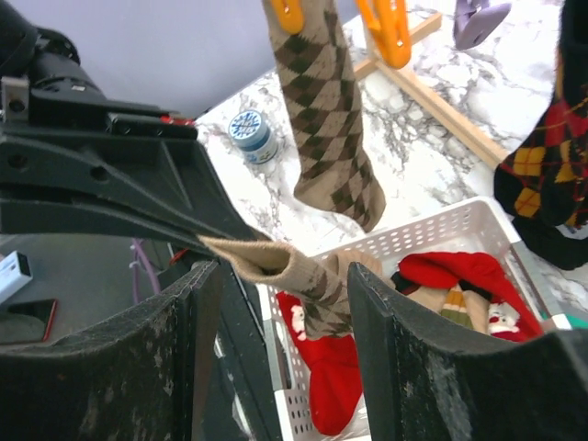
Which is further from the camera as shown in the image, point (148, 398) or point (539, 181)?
point (539, 181)

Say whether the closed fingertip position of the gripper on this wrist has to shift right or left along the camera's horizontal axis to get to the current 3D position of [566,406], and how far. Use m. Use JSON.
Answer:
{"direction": "right", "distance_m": 0.030}

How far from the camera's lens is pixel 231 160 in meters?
0.68

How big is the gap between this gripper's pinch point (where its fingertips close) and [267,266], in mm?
21

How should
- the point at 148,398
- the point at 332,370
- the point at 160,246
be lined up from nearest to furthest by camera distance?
the point at 148,398 → the point at 332,370 → the point at 160,246

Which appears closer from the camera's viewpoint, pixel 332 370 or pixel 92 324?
pixel 332 370

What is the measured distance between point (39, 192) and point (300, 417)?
347 mm

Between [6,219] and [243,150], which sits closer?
[6,219]

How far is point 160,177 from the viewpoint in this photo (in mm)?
195

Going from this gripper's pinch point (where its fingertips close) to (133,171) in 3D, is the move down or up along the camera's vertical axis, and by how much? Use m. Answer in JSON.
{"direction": "up", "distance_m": 0.047}

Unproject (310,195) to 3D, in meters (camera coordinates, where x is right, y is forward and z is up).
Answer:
(0.013, 0.343, 0.026)

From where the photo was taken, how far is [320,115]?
272 mm

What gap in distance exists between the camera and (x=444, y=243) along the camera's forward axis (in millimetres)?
480

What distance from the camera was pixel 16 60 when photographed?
0.677ft

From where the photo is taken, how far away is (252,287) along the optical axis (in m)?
0.55

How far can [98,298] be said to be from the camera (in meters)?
0.63

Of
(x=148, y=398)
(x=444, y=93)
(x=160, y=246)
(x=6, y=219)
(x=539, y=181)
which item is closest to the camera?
(x=148, y=398)

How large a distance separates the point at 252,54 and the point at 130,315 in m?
0.77

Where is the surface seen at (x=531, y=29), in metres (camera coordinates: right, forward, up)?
(0.386, 0.585, 0.318)

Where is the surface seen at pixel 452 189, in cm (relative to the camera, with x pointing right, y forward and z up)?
(22.2, 51.2, 4.8)

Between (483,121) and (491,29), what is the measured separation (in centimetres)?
42.4

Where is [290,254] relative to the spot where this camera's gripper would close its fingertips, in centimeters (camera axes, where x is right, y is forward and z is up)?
(0.3, 0.8, 0.6)

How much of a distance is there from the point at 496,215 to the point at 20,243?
900mm

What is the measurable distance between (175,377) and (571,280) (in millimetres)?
481

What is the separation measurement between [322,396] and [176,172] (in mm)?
337

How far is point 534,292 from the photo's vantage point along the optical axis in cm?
35.9

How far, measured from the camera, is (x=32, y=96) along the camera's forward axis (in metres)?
0.17
